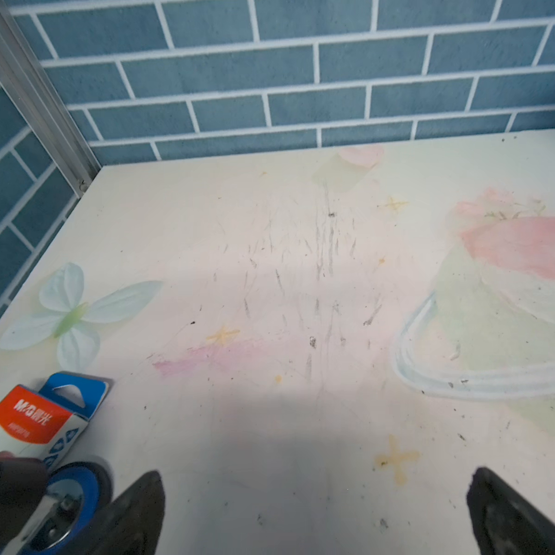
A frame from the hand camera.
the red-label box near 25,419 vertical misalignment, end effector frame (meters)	down 0.050
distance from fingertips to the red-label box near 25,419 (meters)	0.186
